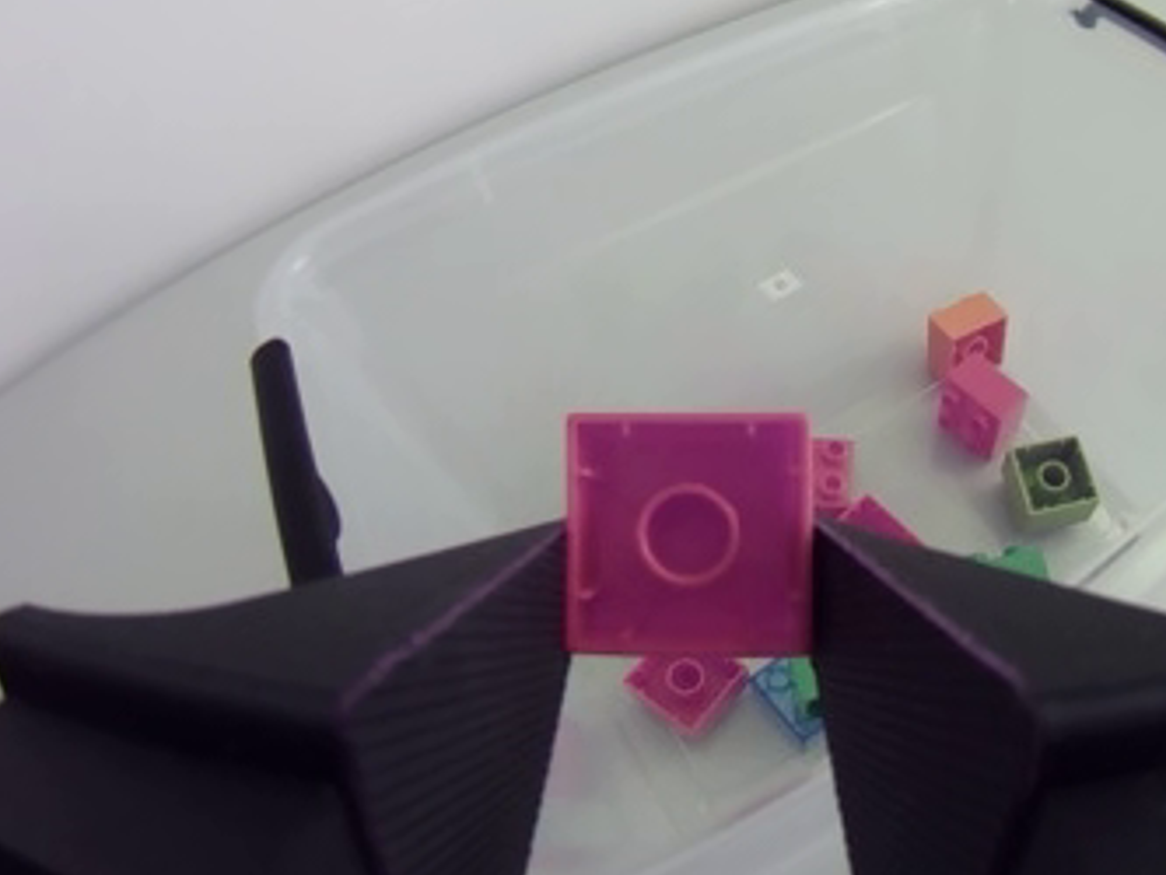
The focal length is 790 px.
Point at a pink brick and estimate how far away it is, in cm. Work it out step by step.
Pixel: (688, 484)
Edges: (568, 533), (810, 533)
Size in the image = 810 - 568 = 242 px
Real size: about 3.0 cm
Distance = focal length * real size / size in the image = 790 * 3.0 / 242 = 9.8 cm
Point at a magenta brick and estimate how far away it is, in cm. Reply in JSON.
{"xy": [688, 684], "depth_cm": 26.3}
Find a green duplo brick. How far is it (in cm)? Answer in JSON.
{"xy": [1045, 470], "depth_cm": 29.0}
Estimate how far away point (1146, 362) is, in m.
0.282
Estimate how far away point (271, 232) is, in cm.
50.9
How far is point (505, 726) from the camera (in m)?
0.069
